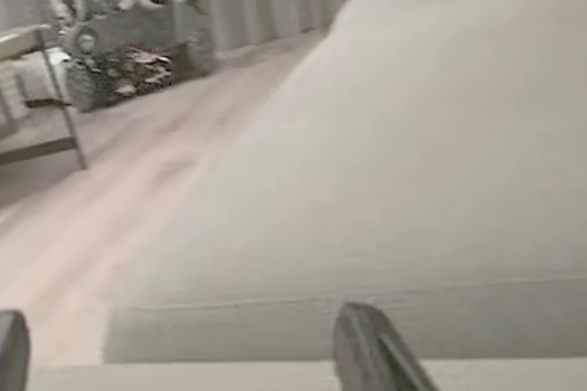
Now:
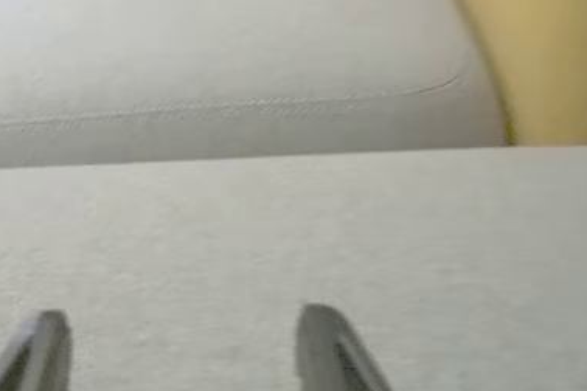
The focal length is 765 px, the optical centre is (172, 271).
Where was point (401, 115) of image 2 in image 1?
out of view
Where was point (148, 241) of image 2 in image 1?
out of view
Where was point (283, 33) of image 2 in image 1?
[574, 194]
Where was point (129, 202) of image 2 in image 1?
out of view
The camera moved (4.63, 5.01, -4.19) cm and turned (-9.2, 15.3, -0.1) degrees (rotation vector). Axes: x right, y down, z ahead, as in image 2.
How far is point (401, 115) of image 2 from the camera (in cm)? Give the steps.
Match in image 1: out of view, so can't triangulate
Depth by eye ≈ 58.0 cm
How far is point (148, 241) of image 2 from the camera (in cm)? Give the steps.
Match in image 1: out of view, so can't triangulate
Depth by eye ≈ 36.6 cm
